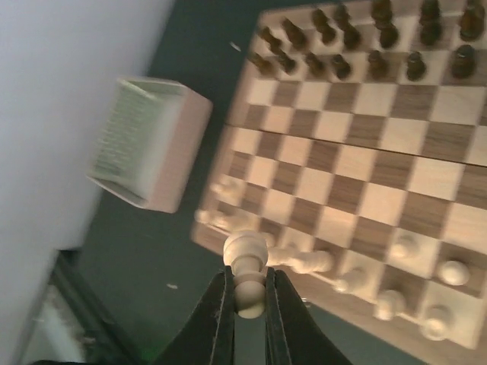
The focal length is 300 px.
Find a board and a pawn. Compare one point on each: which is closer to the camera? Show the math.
Board: pixel (348, 166), depth ≈ 26.1 cm
Pawn: pixel (416, 66), depth ≈ 23.4 cm
Compare the depths: 23.4 < 26.1
Closer to the camera: pawn
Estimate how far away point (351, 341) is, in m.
0.257
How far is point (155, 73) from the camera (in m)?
0.515
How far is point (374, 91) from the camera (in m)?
0.260
